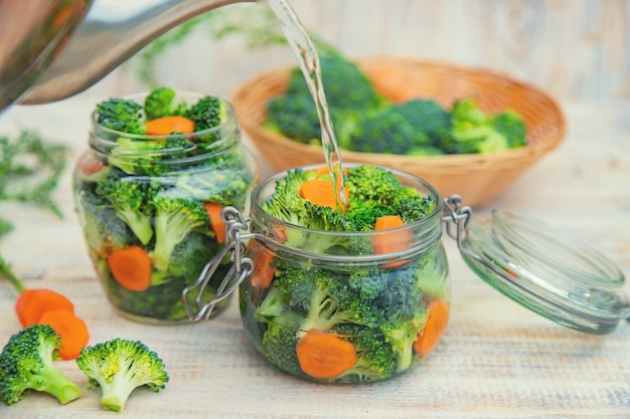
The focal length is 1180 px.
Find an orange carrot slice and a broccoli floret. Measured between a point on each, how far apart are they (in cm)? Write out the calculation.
Orange carrot slice: pixel (325, 355), depth: about 53.9 cm
Broccoli floret: pixel (338, 101), depth: about 84.7 cm
Difference across the image: about 14.5 cm
Depth difference = 84.7 - 53.9 = 30.8 cm
Total distance = sqrt(difference across the image^2 + depth difference^2) = sqrt(14.5^2 + 30.8^2) = 34.0 cm
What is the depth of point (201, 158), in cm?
59.0
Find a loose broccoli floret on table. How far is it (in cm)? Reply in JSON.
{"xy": [121, 370], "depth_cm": 54.0}
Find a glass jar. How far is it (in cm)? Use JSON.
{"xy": [396, 285], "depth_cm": 53.7}
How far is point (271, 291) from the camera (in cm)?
55.0
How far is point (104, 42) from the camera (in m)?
0.475
